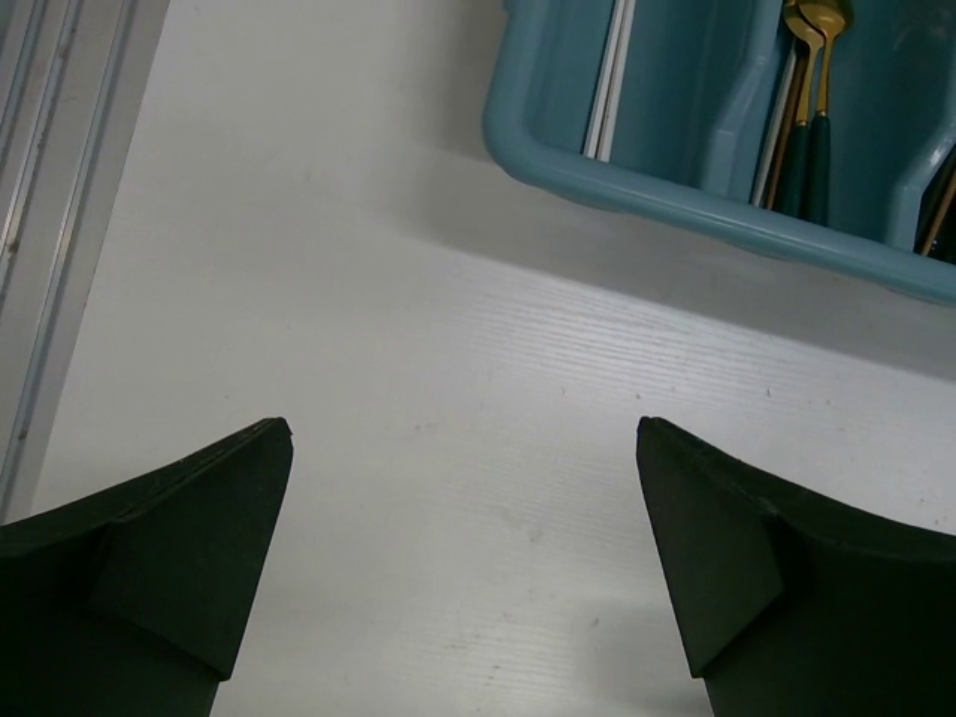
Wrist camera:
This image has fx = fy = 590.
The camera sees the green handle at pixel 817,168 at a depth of 0.371 metres.
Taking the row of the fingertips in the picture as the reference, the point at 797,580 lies below it.
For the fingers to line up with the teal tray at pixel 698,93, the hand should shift 0.136 metres to the right.
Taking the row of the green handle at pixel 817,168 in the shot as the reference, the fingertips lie below it.
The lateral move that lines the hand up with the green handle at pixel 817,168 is 0.222 metres to the right.
